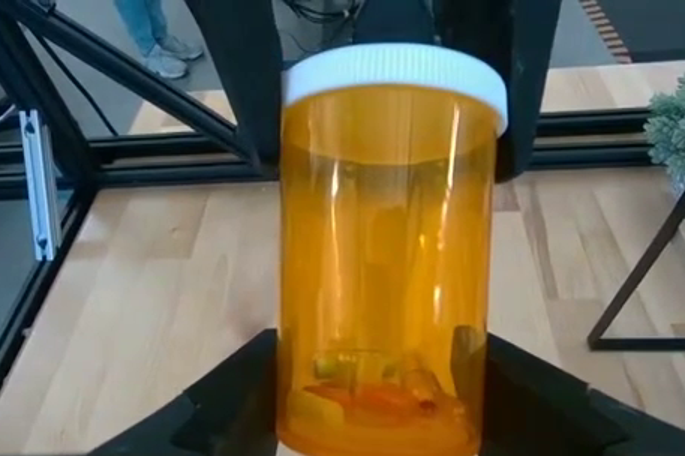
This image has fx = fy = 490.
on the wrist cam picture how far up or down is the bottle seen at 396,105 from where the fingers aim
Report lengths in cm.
Shift 5.2 cm up to line up.
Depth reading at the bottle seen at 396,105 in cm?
It's about 7.7 cm away.
